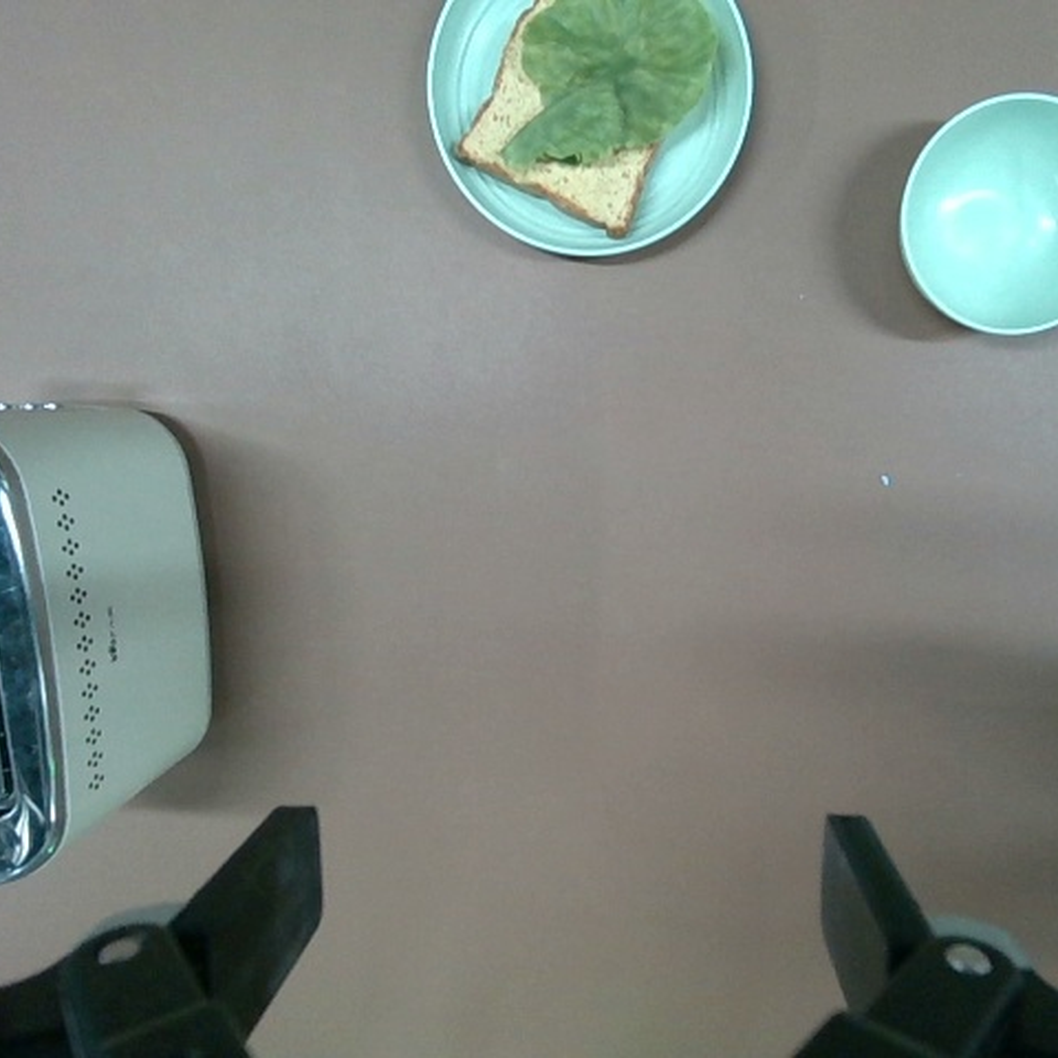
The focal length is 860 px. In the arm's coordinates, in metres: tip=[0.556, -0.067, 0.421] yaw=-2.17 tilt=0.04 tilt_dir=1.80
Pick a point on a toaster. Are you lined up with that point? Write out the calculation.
Toaster: pixel (69, 618)
Spot straight below the gripper: (630, 554)
Error right in the image ≈ -0.294 m
Error up in the image ≈ -0.008 m
Image right, in the arm's axes = (cos(yaw), sin(yaw)) = (cos(-2.17), sin(-2.17)) = (-0.564, -0.826)
Image up, in the arm's axes = (-sin(yaw), cos(yaw)) = (0.826, -0.564)
Move = error right × image right + error up × image up = -0.294 × (-0.564, -0.826) + (-0.008) × (0.826, -0.564) = (0.159, 0.247) m
Target = tip + move = (0.556, -0.067) + (0.159, 0.247) = (0.715, 0.180) m
Length of the move = √(0.159² + 0.247²) = 0.294 m
Lined up (within 0.02 m)? 0.294 ≥ 0.02, so no
